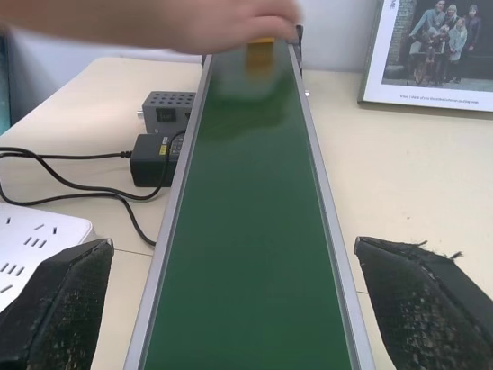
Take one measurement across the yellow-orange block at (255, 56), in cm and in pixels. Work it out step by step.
Actual span ≈ 3.0 cm
Opposite edges: (246, 56), (273, 58)
Span in pixels = √((273 − 246)² + (58 − 56)²) = 27 px
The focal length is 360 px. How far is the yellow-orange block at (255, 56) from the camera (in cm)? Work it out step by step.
Distance = focal length × actual span ÷ span in pixels = 360 × 3.0 ÷ 27 = 40.0 cm
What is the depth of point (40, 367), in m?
0.060
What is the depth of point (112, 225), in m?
0.313
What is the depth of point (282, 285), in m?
0.171
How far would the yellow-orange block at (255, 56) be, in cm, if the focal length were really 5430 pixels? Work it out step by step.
Distance = focal length × actual span ÷ span in pixels = 5430 × 3.0 ÷ 27 = 603.3 cm
